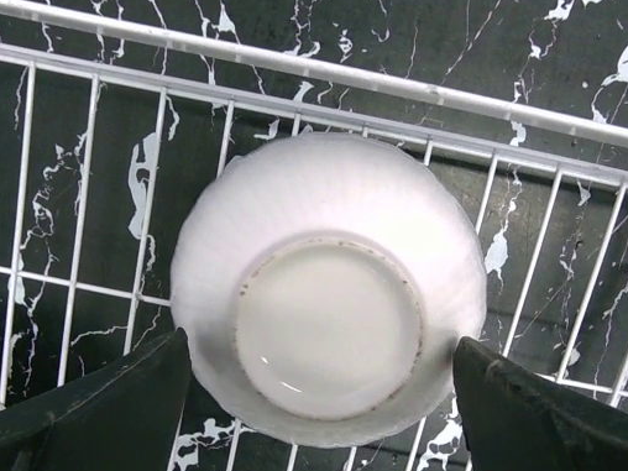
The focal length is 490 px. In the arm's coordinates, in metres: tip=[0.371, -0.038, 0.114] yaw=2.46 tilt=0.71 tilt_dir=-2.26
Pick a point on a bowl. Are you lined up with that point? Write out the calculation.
Bowl: at (323, 344)
Where the gripper would land if lowered vertically: (318, 346)
Error right in the image: about 0.001 m
Error up in the image: about 0.006 m
Image right, in the arm's axes = (cos(yaw), sin(yaw)) = (cos(2.46), sin(2.46)) = (-0.777, 0.630)
Image up, in the arm's axes = (-sin(yaw), cos(yaw)) = (-0.630, -0.777)
Move = error right * image right + error up * image up = 0.001 * (-0.777, 0.630) + 0.006 * (-0.630, -0.777) = (-0.005, -0.004) m
Goal = tip + move = (0.371, -0.038) + (-0.005, -0.004) = (0.366, -0.042) m
Length of the move = sqrt((-0.005)^2 + (-0.004)^2) = 0.006 m
Lined up (within 0.02 m)? 0.006 < 0.02, so yes
